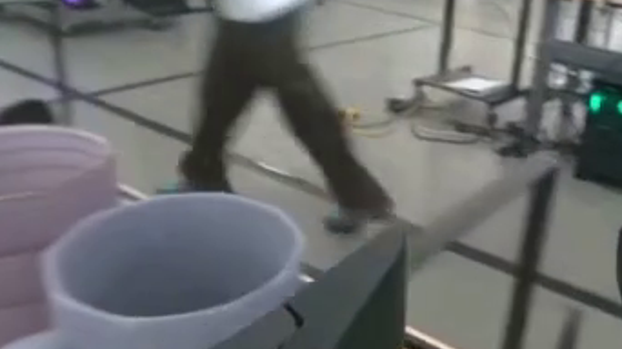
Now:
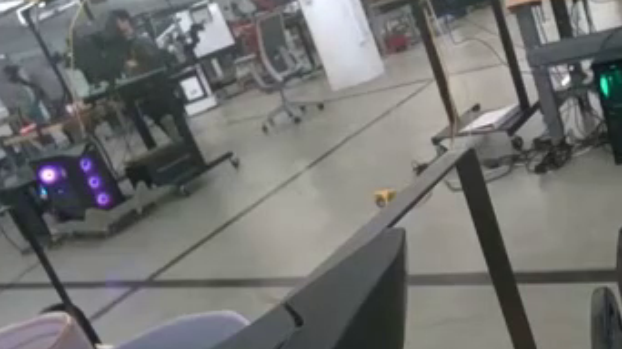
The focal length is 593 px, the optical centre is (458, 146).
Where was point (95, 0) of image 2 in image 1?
out of view
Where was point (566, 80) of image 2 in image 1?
[561, 81]
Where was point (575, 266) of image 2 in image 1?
[499, 253]
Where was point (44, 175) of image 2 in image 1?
out of view
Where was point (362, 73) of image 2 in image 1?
out of view
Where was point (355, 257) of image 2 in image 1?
on the gripper
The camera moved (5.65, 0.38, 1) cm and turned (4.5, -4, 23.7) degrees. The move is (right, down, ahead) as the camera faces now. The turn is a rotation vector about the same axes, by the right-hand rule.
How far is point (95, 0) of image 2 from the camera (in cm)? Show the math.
Same point in image 1: out of view, so can't triangulate
Estimated depth: about 461.2 cm
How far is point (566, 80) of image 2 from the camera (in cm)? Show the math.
Same point in image 1: (561, 81)
Lens distortion: small
Without the rotation = (561, 81) rotated by (-4.5, 4, -23.7) degrees = (576, 82)
Shift in x = 576 - 566 = 10 px
Pixels from centre = 576 - 458 = 118 px
Depth = (focal length * move right - pixels from centre * move ahead) / shift = (593 * 5.65 - 118 * 1) / 10 = (3350.45 - 118) / 10 = 3232.45 / 10 = 323.2 cm
